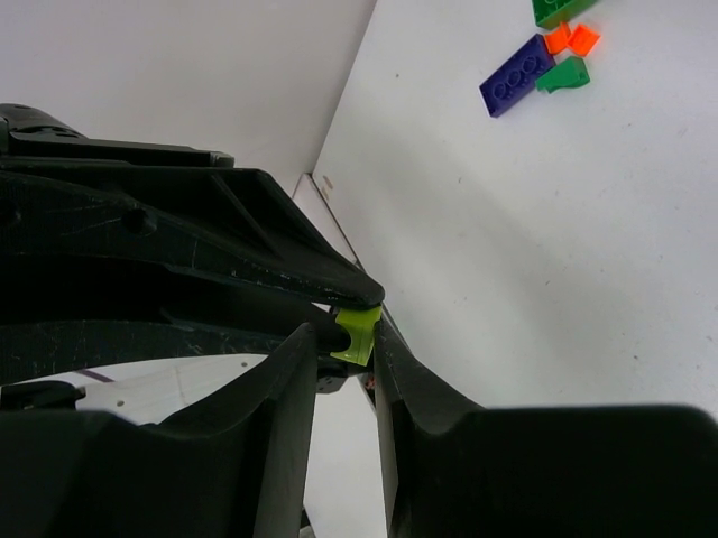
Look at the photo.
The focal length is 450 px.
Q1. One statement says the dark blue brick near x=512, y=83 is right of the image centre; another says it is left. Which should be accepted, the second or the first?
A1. the first

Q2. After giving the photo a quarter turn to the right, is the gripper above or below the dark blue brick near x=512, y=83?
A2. above

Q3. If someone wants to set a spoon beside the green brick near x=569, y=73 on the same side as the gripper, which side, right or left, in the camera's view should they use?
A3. left

